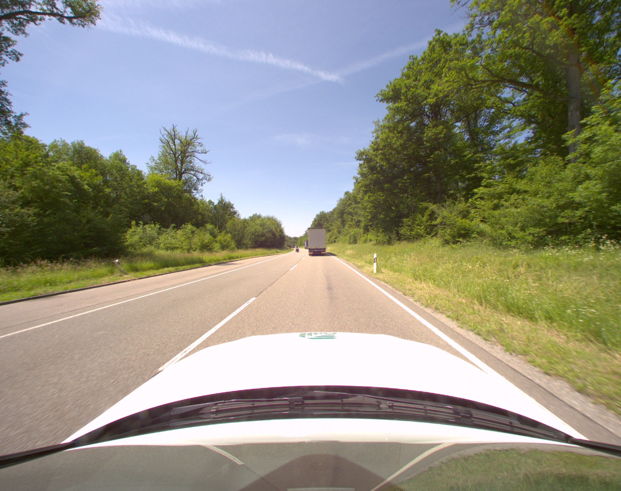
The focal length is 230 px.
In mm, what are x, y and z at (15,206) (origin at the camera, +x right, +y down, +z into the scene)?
(-17165, -2141, 13340)

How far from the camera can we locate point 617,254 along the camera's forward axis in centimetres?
653

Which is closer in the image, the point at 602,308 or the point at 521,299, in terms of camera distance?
the point at 602,308

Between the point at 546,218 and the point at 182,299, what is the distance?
1452 centimetres

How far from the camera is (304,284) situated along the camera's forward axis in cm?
917

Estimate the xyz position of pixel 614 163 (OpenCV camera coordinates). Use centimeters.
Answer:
(885, -235, 687)

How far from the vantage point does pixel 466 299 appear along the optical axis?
6.77 metres

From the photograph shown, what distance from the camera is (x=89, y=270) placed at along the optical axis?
12.9 metres

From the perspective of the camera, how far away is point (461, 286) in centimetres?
713

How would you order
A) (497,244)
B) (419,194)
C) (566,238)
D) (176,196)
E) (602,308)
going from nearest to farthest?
(602,308) < (566,238) < (497,244) < (419,194) < (176,196)

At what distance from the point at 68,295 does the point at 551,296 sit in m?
13.8

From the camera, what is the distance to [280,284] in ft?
30.3

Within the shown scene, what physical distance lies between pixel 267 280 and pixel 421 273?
670 cm

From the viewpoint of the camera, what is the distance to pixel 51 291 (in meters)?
8.05

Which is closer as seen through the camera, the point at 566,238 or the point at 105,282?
the point at 566,238

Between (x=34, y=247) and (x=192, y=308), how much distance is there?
14540 mm

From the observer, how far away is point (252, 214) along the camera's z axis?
69928 mm

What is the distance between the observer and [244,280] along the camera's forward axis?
35.1 feet

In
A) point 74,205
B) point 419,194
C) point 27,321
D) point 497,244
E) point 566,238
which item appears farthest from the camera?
point 419,194

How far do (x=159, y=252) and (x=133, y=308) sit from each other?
2377cm

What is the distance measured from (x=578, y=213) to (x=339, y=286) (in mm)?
8866

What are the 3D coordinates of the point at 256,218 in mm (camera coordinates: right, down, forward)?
(-17464, -7750, 70026)

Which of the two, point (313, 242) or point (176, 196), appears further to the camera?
point (176, 196)
